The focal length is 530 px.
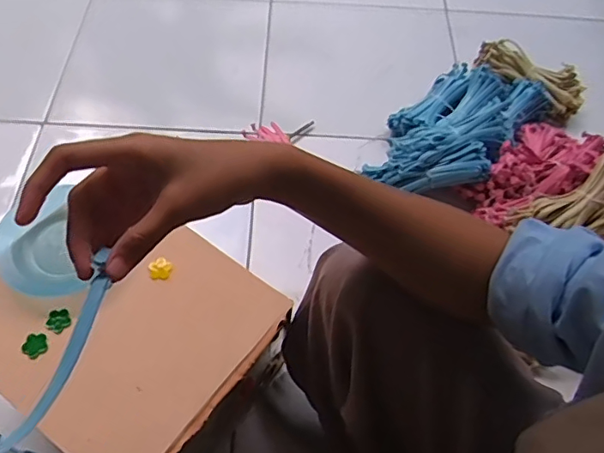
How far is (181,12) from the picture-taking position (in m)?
1.879

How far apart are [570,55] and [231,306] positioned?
1090 millimetres

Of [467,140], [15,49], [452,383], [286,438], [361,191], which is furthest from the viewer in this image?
[15,49]

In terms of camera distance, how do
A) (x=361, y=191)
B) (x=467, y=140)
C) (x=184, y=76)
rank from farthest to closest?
1. (x=184, y=76)
2. (x=467, y=140)
3. (x=361, y=191)

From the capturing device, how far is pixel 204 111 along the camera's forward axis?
220.3 centimetres

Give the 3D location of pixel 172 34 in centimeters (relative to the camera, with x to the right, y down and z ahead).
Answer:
(-48.4, -71.7, 196.2)

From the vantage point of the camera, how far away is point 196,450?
664 mm

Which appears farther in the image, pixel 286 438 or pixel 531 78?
pixel 531 78

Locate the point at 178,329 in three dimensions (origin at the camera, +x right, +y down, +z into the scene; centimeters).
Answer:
(-12.3, 10.2, 52.1)

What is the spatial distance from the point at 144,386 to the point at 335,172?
295mm

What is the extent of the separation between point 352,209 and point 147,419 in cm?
28.7

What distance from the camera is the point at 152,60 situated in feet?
6.752

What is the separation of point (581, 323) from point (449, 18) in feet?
3.279

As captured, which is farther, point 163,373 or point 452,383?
point 163,373

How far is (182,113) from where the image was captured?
7.266 ft

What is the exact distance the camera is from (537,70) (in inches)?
38.62

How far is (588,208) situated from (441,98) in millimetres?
334

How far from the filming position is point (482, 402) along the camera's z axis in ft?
1.385

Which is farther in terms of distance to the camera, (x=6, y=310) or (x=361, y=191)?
(x=6, y=310)

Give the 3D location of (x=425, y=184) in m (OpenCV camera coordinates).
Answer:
(0.199, -0.067, 0.859)

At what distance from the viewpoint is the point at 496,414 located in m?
0.422

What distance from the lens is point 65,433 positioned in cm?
45.9

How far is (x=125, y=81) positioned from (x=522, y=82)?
1632 mm
